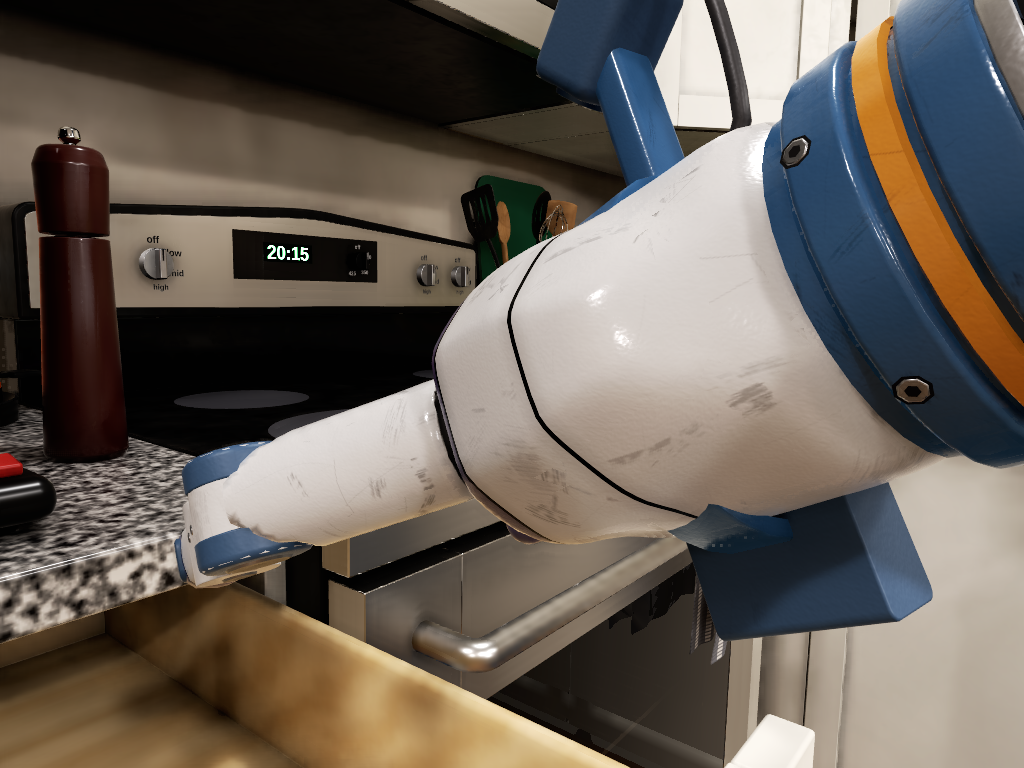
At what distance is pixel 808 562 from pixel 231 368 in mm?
982

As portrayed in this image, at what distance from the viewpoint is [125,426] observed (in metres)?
0.550

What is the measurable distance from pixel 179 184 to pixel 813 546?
1.070 m

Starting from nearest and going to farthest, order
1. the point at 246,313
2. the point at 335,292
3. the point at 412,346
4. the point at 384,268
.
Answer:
the point at 246,313 → the point at 335,292 → the point at 384,268 → the point at 412,346

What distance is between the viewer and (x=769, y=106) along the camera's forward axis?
1368 mm

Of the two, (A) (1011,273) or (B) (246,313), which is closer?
(A) (1011,273)

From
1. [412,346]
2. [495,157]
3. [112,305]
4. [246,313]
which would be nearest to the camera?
[112,305]

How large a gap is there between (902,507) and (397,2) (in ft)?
3.395

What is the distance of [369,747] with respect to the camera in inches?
15.66

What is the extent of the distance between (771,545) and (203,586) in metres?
0.123

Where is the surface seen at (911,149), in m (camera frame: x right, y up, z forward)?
(0.041, 0.024, 0.074)

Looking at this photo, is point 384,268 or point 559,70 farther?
point 384,268

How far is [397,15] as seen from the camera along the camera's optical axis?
2.744 ft

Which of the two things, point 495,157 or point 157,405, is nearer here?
point 157,405

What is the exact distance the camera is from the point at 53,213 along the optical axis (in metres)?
0.502

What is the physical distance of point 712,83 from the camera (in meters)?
1.358

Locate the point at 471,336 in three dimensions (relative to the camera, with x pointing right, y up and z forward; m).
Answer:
(-0.006, 0.007, 0.103)

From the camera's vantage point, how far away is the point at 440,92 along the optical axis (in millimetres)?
1158

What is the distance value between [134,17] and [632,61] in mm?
938

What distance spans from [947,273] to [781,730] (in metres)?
0.254

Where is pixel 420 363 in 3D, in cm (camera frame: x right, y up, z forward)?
(-16.2, 3.6, 127.4)

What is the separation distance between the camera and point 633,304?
0.290 feet

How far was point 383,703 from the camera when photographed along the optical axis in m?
0.387
